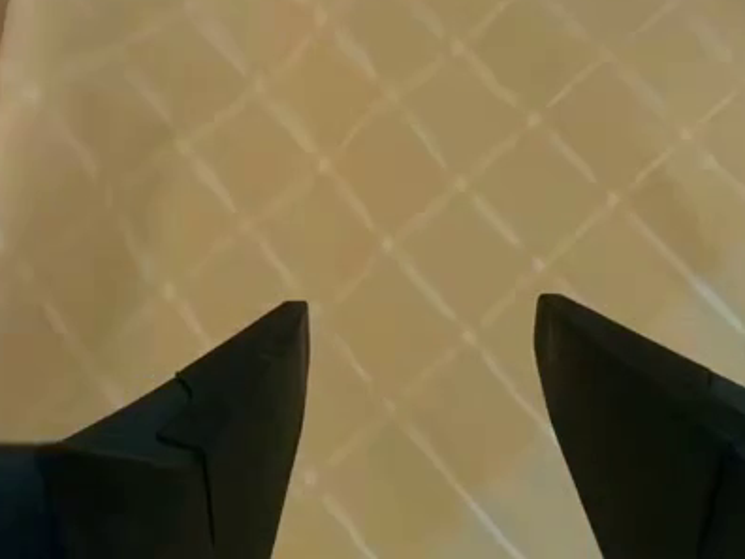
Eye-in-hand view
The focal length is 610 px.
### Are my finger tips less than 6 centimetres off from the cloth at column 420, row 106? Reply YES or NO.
NO

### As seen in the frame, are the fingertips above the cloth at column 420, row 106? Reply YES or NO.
NO

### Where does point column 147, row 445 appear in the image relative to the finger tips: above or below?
below

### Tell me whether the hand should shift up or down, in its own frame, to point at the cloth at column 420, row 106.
up

